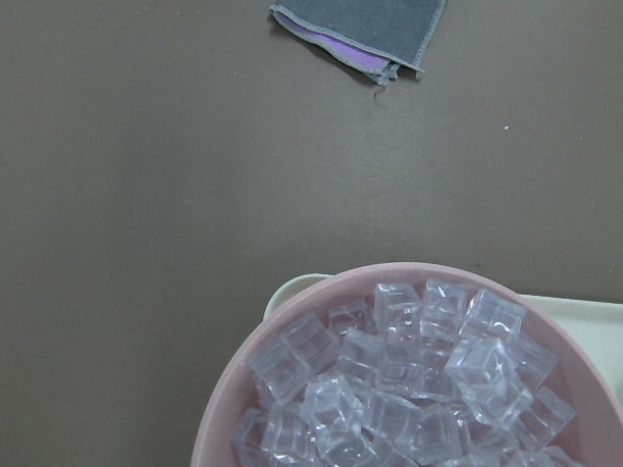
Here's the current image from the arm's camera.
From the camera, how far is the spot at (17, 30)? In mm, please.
approx. 387 mm
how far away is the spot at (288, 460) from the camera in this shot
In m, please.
approx. 0.232 m
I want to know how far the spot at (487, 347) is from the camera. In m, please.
approx. 0.224 m
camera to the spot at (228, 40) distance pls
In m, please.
approx. 0.395 m
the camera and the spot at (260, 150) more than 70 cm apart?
nope
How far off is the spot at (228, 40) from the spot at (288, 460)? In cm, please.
approx. 32.4 cm
